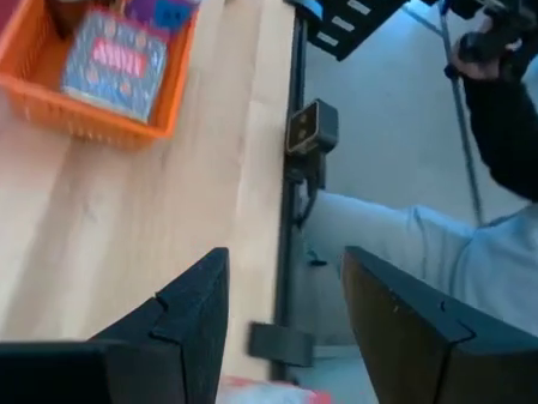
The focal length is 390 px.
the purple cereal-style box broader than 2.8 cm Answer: yes
